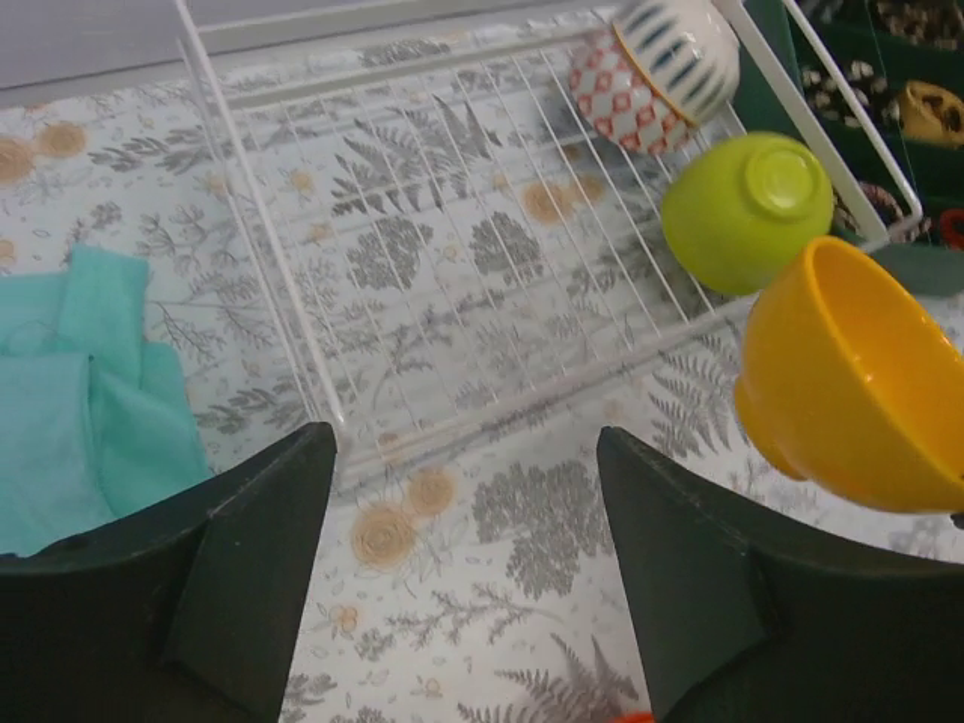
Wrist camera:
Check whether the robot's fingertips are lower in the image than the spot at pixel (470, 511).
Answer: no
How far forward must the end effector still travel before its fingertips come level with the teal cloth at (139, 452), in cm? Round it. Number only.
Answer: 8
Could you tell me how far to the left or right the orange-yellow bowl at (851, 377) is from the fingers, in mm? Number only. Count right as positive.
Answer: 121
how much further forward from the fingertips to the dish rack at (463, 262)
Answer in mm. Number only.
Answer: 264
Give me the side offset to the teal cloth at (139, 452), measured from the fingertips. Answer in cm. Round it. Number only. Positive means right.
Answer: -18
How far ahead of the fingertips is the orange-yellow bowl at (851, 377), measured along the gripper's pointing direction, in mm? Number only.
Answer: 34
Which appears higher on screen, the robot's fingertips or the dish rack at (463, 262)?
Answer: the dish rack at (463, 262)
